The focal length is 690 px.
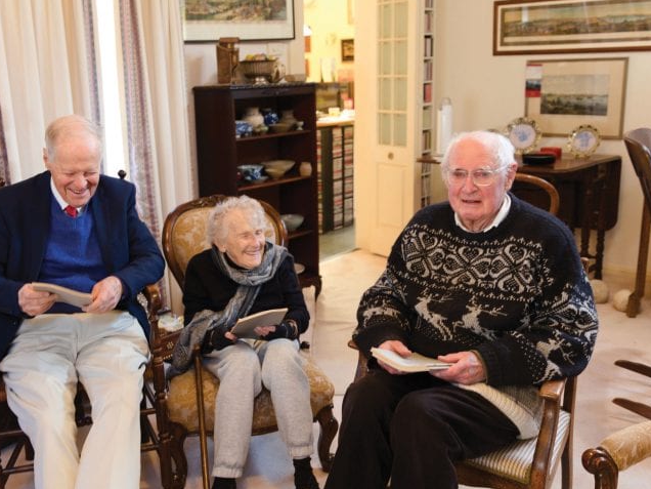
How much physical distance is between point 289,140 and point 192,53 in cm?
82

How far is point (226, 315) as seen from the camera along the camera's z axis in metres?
2.27

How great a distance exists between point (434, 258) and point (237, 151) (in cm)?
212

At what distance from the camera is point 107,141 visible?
3.37 meters

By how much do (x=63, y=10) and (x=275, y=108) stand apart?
1468 mm

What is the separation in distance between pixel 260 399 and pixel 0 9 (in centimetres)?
193

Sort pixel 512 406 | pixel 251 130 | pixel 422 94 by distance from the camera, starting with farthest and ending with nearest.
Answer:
pixel 422 94 > pixel 251 130 > pixel 512 406

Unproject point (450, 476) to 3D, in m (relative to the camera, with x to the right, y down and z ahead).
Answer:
(0.30, 0.56, 1.74)

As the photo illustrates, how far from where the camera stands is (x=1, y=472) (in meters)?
2.11

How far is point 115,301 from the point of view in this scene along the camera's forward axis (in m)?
2.18

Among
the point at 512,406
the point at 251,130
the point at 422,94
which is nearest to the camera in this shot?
the point at 512,406

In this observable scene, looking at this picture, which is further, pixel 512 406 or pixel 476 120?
pixel 476 120

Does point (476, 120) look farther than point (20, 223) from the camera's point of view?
Yes

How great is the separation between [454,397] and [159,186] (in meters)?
2.08

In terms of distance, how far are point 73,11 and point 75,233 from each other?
51.0 inches

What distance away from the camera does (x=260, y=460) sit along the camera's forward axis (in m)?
2.57

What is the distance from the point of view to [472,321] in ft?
6.52

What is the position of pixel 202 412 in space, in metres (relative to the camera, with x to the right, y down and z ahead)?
(-0.39, 0.53, 2.17)

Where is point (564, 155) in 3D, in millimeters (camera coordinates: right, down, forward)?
(1505, -569, 4534)

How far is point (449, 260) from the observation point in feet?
6.68

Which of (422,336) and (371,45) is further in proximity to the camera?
(371,45)

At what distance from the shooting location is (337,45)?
6.89 meters

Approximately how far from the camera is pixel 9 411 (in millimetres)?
2540
